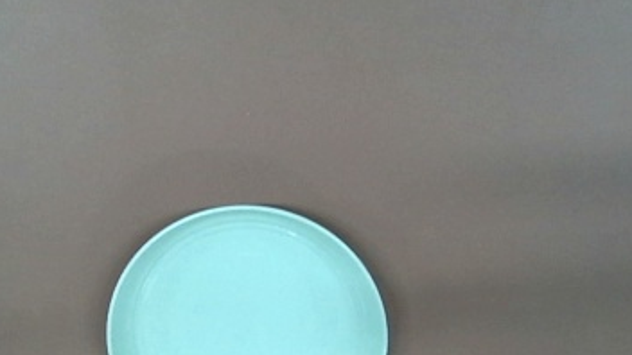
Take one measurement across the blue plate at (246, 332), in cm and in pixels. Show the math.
Actual size ≈ 20.0 cm
Opposite edges: (108, 336), (386, 336)
Size in pixels = 386 - 108 = 278 px
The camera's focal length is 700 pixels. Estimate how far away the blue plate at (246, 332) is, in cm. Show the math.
Depth = focal length · actual size / size in pixels = 700 · 20.0 / 278 = 50.4 cm
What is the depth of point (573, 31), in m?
0.453
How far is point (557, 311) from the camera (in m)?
0.503
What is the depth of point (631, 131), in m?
0.468
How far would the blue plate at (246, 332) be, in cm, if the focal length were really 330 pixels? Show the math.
Depth = focal length · actual size / size in pixels = 330 · 20.0 / 278 = 23.7 cm
